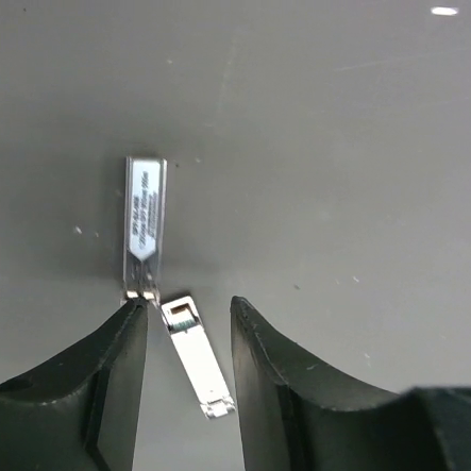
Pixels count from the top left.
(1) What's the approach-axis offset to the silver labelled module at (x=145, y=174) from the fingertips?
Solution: 0.034 m
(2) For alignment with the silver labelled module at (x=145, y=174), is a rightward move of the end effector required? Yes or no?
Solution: No
